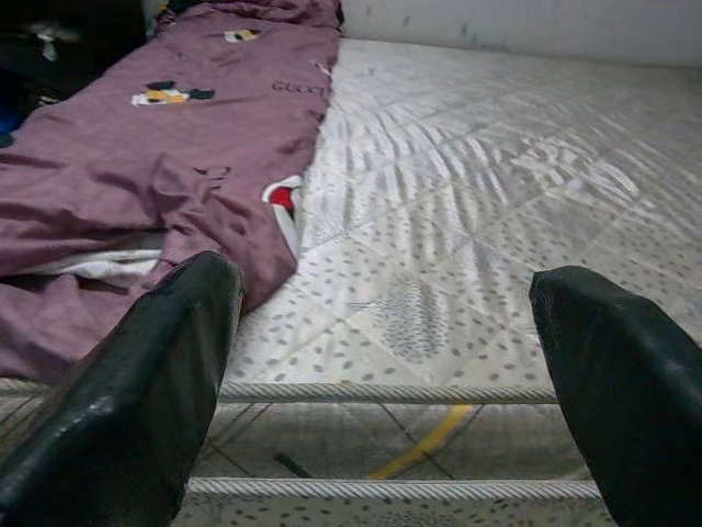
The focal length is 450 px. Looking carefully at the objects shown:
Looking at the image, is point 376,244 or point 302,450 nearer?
point 302,450

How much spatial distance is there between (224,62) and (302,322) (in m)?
0.765

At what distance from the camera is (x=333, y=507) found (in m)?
0.343

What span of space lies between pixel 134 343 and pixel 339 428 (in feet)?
0.904

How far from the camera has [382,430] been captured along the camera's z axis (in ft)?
1.041

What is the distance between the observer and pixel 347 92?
0.920m

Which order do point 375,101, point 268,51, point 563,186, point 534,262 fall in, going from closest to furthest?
point 534,262 → point 563,186 → point 375,101 → point 268,51

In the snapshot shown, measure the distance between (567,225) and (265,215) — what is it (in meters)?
0.363

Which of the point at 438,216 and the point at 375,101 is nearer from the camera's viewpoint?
the point at 438,216

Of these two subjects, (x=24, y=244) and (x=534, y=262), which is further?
(x=534, y=262)

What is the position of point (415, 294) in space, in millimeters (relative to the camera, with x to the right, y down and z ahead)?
(58, 32, 415)

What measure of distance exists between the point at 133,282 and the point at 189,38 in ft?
2.946

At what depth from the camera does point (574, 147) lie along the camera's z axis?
77.3 centimetres

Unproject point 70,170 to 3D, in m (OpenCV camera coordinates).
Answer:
(-0.243, -0.078, 0.385)

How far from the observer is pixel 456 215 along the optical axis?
1.783 feet

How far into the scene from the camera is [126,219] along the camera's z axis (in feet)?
1.195

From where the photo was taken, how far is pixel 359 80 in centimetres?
100.8

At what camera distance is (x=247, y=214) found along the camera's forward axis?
0.440 meters

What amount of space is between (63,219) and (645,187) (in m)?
0.735

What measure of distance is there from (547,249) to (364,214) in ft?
0.686

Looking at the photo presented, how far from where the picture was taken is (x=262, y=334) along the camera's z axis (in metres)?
0.357

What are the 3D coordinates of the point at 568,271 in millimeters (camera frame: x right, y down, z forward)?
(45, 2, 94)

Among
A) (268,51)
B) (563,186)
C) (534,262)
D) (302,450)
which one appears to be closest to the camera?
(302,450)
